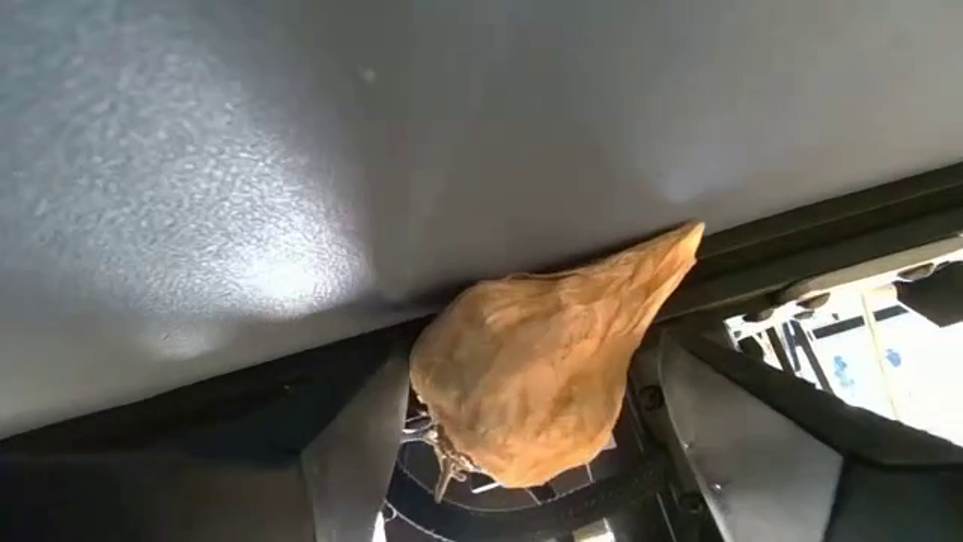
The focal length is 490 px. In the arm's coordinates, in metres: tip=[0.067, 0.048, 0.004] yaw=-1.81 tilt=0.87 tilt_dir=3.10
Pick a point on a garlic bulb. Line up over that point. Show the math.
Garlic bulb: pixel (525, 369)
Where the gripper would land: (530, 355)
Offset right in the image ≈ -0.004 m
Offset up in the image ≈ 0.011 m, ignoring height (the point only appears below the landing spot because of the viewpoint)
Image right, in the arm's axes = (cos(yaw), sin(yaw)) = (cos(-1.81), sin(-1.81)) = (-0.237, -0.972)
Image up, in the arm's axes = (-sin(yaw), cos(yaw)) = (0.972, -0.237)
Move = offset right × image right + offset up × image up = -0.004 × (-0.237, -0.972) + 0.011 × (0.972, -0.237) = (0.012, 0.001) m
New position = tip + move = (0.067, 0.048) + (0.012, 0.001) = (0.079, 0.049) m
Length of the move = √(0.012² + 0.001²) = 0.012 m
Lined up to begin with (within 0.02 m)? 0.012 < 0.02, so yes
